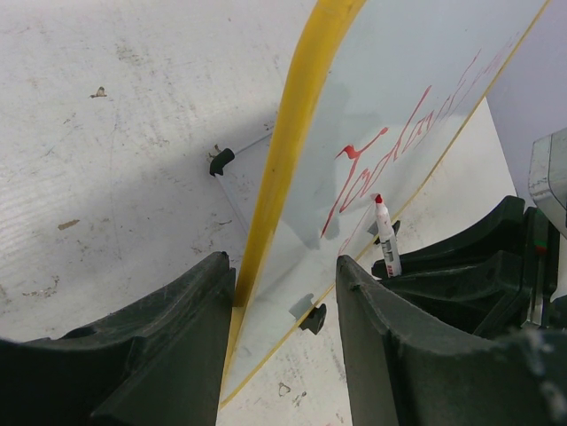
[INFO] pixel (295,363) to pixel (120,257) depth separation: 7.7 centimeters
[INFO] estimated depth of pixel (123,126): 27.6 centimeters
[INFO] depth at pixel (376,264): 29.6 centimeters
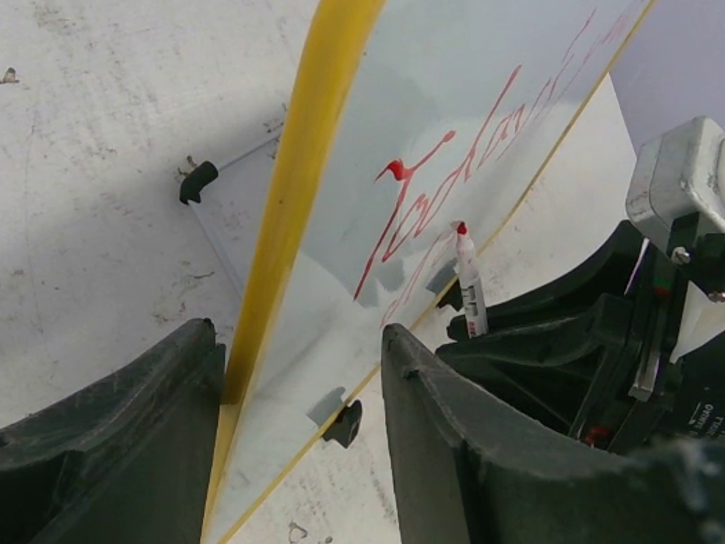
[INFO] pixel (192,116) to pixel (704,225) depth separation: 12.3 centimeters
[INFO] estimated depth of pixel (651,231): 21.0 centimeters
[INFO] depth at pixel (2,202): 24.7 centimeters
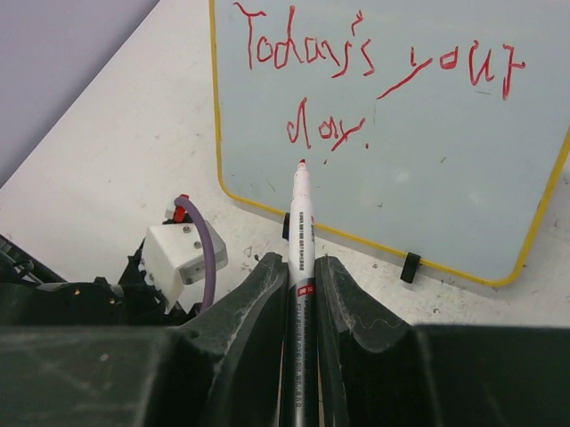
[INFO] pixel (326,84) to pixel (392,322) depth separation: 28.5 centimeters
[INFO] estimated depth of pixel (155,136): 61.6 centimeters
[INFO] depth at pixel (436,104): 31.6 centimeters
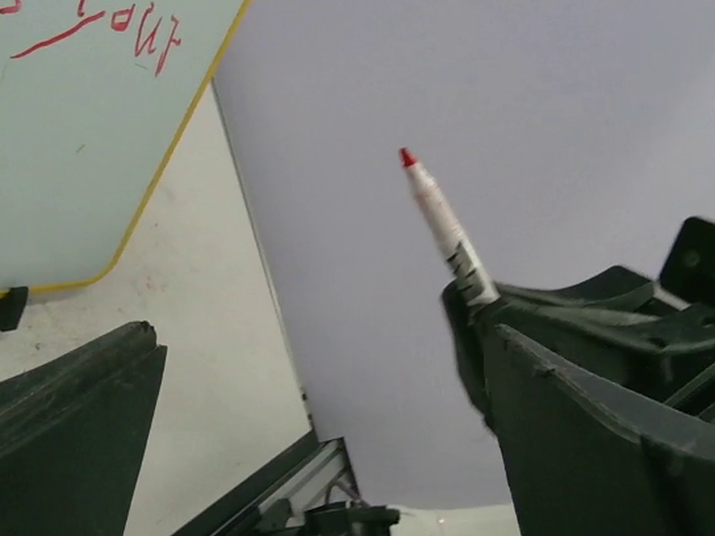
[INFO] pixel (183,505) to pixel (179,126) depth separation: 7.8 centimeters
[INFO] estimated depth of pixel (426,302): 80.4 centimeters
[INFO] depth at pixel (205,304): 62.9 centimeters
